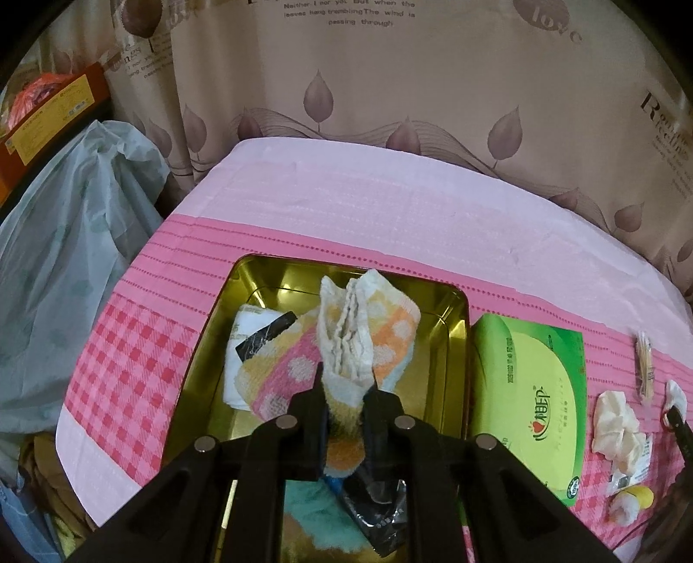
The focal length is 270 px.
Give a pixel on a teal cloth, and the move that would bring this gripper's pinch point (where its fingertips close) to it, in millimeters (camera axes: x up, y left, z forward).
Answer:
(312,516), offset (-79, 15, -27)

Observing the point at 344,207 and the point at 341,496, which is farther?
the point at 344,207

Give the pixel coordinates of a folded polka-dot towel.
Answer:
[364, 334]

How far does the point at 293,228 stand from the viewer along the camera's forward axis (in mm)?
275

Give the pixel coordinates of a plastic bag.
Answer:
(65, 243)

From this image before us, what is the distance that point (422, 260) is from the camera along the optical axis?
0.250 m

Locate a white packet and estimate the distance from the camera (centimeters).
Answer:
(251,321), 18.3 centimeters

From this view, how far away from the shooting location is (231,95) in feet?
1.059

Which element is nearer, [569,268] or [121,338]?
[121,338]

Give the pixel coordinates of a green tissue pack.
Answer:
[533, 399]

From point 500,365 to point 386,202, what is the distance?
0.224 metres

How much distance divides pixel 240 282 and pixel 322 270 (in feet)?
0.212

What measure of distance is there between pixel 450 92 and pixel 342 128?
0.177 meters

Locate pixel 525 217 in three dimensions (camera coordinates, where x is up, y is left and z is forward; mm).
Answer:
(109, -249, 286)

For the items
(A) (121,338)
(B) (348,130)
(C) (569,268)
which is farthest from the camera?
(B) (348,130)

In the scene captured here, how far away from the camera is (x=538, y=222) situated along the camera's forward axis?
283mm

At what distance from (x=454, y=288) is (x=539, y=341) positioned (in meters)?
0.071

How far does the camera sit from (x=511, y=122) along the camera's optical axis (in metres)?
0.246

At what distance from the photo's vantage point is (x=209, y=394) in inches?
6.67

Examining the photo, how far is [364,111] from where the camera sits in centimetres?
31.9

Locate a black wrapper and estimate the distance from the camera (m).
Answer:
(377, 516), 0.105 m

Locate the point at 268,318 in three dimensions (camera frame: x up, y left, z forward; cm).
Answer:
(-1.5, 5.2, 18.4)

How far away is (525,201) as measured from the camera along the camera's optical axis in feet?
0.994
